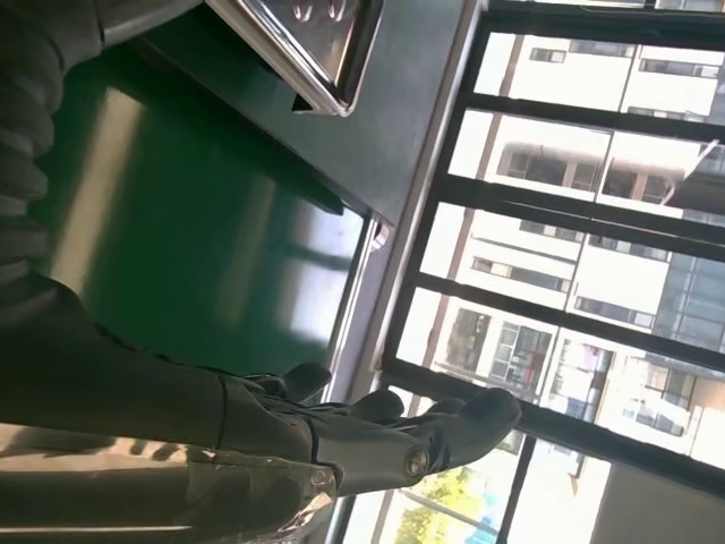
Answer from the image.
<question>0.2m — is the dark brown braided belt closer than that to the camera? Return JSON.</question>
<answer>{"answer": null}</answer>
<question>Find the steel tray. Give the pixel, then the depth in metres. Return JSON.</question>
<answer>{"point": [305, 44], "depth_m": 0.4}</answer>
<question>What's the distance to the point at 657,76 from the camera position? Give it in metres. A rough figure will do. Return JSON.</question>
<answer>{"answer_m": 3.0}</answer>
<question>what is distance of the point at 462,121 to the camera
Give it in metres. A rough figure will do. Return JSON.</question>
<answer>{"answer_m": 3.3}</answer>
